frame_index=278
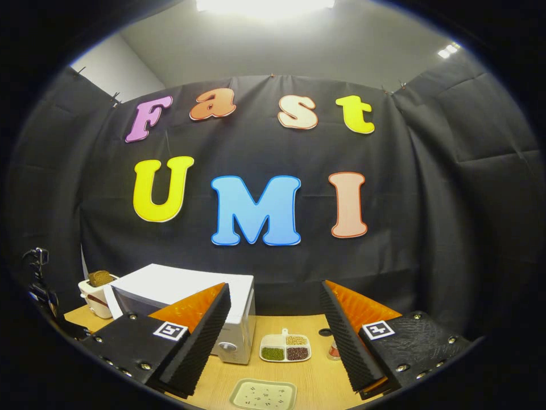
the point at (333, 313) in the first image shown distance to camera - 0.100 metres
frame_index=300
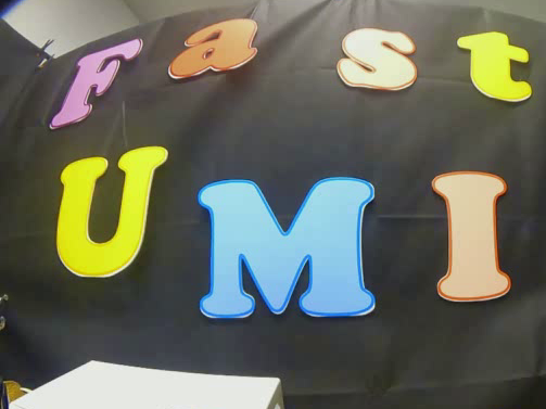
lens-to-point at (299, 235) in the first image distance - 0.657 metres
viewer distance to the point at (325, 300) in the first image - 0.125 metres
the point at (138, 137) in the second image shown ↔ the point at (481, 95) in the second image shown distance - 0.777 metres
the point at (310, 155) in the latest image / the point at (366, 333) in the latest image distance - 0.400 metres
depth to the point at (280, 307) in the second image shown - 0.610 metres
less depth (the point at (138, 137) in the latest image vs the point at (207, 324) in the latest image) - The point at (207, 324) in the latest image
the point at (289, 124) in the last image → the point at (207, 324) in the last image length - 0.471 metres
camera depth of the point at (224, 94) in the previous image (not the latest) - 0.722 metres
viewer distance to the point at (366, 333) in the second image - 0.568 metres
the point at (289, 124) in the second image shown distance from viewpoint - 0.706 metres
